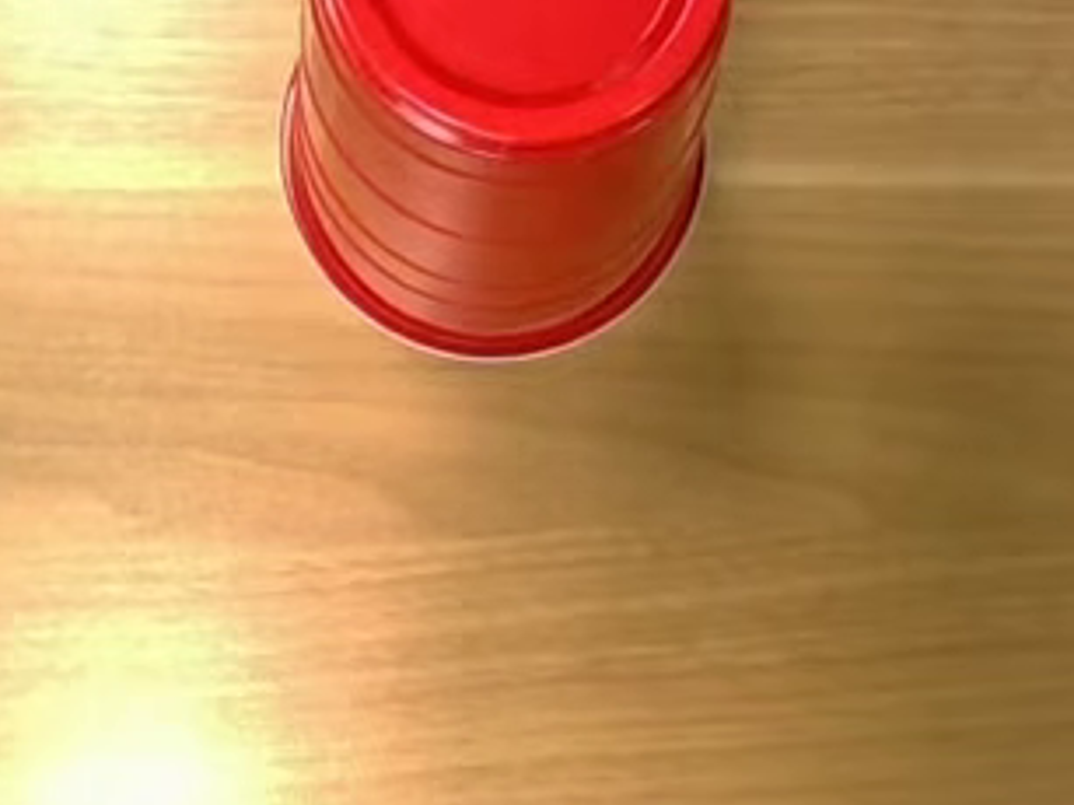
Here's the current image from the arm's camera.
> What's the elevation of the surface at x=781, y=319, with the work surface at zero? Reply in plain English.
It's 0 millimetres up.
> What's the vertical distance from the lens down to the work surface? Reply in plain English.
The camera is at 312 millimetres.
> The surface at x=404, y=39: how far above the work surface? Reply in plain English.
Its height is 110 millimetres.
